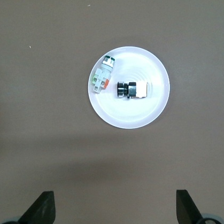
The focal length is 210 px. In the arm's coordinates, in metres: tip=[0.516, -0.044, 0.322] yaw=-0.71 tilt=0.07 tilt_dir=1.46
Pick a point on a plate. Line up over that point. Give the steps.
Plate: at (133, 114)
Where the gripper would land: (128, 135)
Error right in the image ≈ 0.012 m
Error up in the image ≈ 0.050 m
Image right, in the arm's axes = (cos(yaw), sin(yaw)) = (cos(-0.71), sin(-0.71)) = (0.758, -0.652)
Image up, in the arm's axes = (-sin(yaw), cos(yaw)) = (0.652, 0.758)
Move = error right × image right + error up × image up = 0.012 × (0.758, -0.652) + 0.050 × (0.652, 0.758) = (0.042, 0.030) m
New position = tip + move = (0.516, -0.044) + (0.042, 0.030) = (0.558, -0.014) m
Length of the move = √(0.042² + 0.030²) = 0.052 m
Lined up before the move (within 0.02 m)? 0.052 ≥ 0.02, so no
